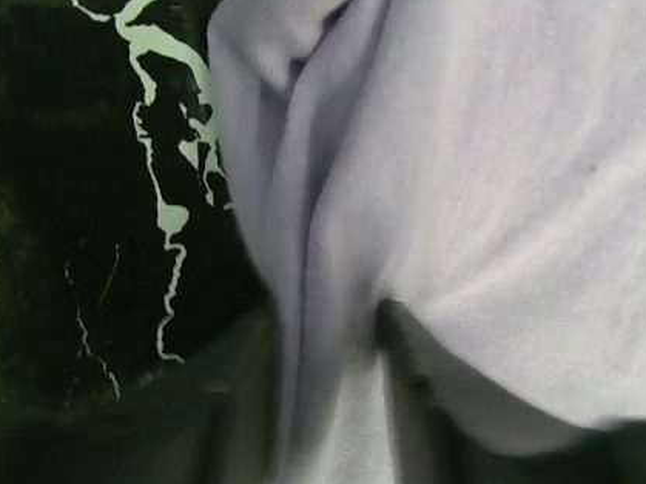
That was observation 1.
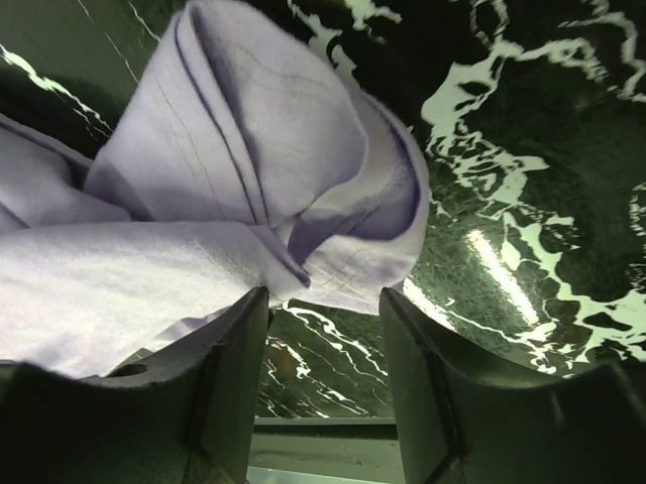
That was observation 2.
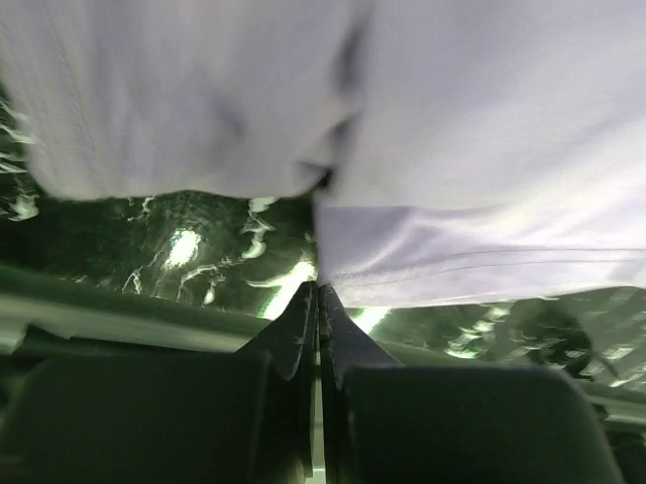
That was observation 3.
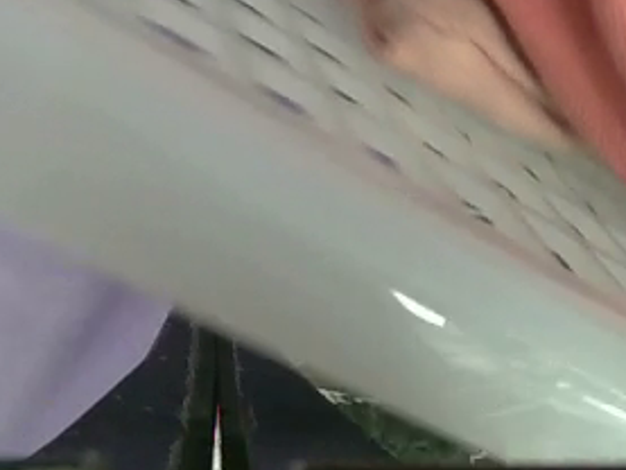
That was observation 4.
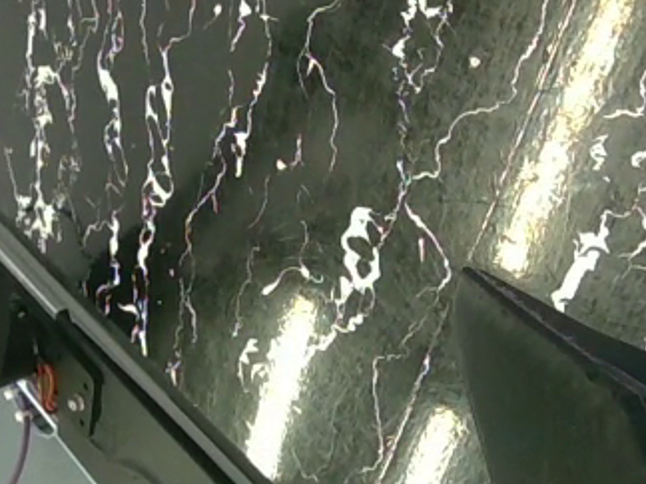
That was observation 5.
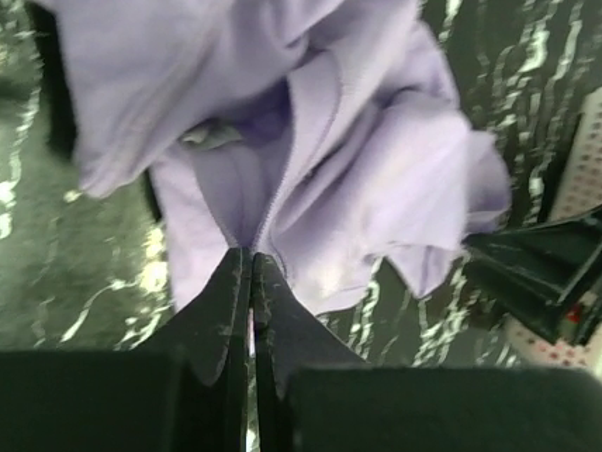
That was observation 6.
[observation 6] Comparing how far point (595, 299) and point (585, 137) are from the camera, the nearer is point (595, 299).
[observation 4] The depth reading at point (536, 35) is 106 mm.
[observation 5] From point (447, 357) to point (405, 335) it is 23 mm.
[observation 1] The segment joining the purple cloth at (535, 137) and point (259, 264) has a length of 76 mm.
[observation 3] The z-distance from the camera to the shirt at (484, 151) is 124 mm.
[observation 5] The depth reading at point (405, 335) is 383 mm.
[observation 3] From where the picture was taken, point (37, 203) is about 129 mm away.
